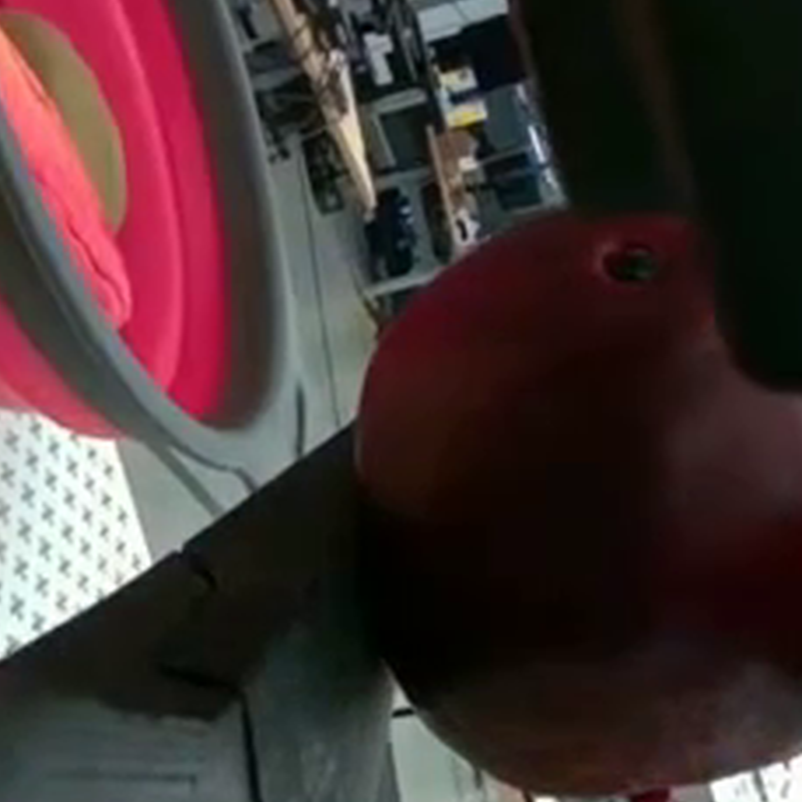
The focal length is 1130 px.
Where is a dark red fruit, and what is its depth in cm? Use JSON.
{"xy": [635, 513], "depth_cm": 7.5}
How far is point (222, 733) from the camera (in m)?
0.055
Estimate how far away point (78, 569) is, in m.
0.331
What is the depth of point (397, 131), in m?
6.034
